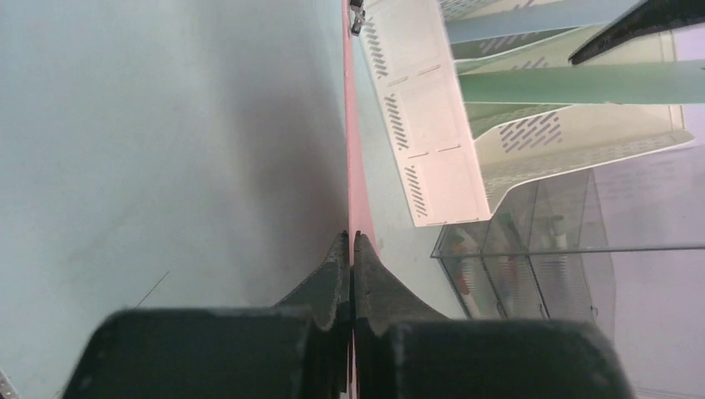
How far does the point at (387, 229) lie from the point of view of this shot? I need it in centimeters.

37.7 centimeters

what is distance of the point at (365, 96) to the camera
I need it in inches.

14.9 inches

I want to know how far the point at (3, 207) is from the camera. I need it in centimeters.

14.9 centimeters

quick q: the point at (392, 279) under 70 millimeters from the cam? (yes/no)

no

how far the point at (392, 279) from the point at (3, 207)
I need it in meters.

0.168 meters

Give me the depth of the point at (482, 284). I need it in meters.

0.448 meters

